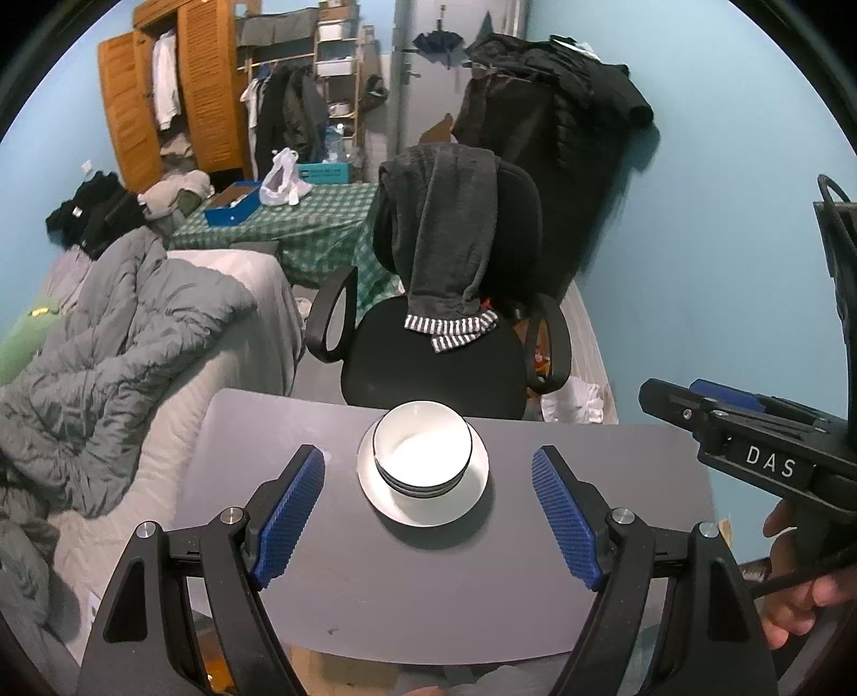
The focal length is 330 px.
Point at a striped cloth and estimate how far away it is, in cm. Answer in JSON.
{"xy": [448, 334], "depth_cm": 86.3}
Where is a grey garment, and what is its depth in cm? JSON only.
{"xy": [442, 189], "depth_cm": 71.2}
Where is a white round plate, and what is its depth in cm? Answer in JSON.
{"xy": [408, 511], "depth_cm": 35.9}
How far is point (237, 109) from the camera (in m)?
1.282
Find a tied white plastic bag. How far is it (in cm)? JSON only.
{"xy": [281, 187], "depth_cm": 138.6}
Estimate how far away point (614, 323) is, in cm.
88.8
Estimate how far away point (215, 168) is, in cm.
159.0
